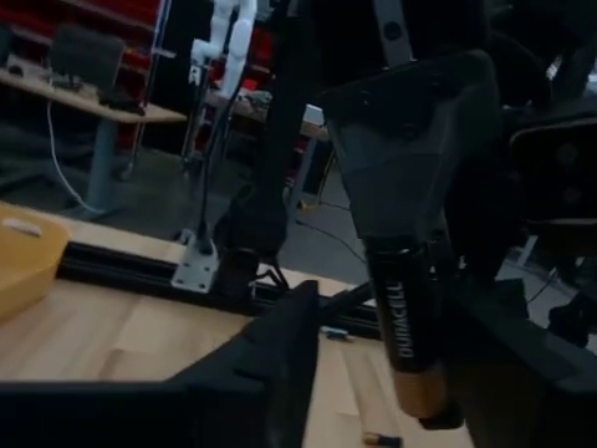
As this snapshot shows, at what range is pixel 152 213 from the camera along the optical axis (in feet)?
9.105

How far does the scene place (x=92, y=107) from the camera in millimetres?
2121

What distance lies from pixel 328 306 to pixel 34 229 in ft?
1.289

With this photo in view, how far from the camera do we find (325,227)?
12.271ft

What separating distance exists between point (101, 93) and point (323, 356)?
2.388 meters

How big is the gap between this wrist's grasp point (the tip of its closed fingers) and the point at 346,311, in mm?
536

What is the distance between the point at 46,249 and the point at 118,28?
312.0 centimetres

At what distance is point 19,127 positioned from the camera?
9.197 ft

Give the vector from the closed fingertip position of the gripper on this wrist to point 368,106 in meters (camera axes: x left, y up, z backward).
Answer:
(-0.002, 0.058, -0.022)

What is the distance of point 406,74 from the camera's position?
12.5 cm

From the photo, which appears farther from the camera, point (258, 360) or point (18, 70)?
point (18, 70)

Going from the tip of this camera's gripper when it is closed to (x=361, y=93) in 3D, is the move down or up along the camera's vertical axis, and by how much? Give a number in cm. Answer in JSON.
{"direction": "up", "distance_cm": 6.3}

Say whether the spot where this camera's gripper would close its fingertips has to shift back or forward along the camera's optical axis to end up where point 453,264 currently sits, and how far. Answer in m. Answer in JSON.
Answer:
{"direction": "forward", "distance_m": 0.056}

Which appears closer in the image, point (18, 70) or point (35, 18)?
point (18, 70)

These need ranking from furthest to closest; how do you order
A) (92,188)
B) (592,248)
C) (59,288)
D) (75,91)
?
(92,188) > (75,91) > (59,288) > (592,248)

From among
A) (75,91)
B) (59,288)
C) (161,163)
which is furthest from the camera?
(161,163)

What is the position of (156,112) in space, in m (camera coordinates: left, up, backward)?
(0.862, 0.680, -2.554)

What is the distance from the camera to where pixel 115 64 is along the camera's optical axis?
2738mm

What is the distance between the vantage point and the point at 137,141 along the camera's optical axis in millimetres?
3550

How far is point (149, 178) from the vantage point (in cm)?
347.3

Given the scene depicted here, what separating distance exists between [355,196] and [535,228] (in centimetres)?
11.1

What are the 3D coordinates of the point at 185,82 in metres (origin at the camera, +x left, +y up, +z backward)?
(0.873, 1.108, -3.261)

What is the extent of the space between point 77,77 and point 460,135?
2.991m

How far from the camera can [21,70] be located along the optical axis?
2.377m

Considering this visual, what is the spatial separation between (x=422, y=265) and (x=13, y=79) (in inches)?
105.15

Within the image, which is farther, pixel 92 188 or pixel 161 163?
pixel 161 163

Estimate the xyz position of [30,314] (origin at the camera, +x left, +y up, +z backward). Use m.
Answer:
(0.289, -0.098, -0.462)
